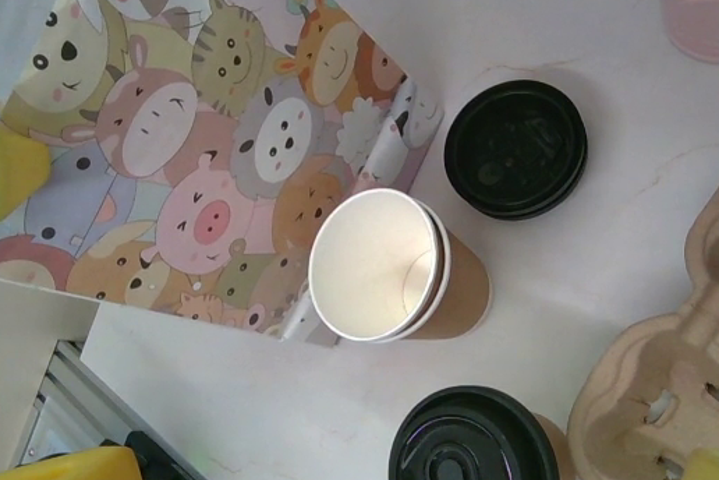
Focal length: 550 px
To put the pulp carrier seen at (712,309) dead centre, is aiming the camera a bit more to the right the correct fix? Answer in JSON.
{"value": "yes"}
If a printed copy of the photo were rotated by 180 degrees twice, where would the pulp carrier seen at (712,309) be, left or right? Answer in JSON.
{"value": "right"}
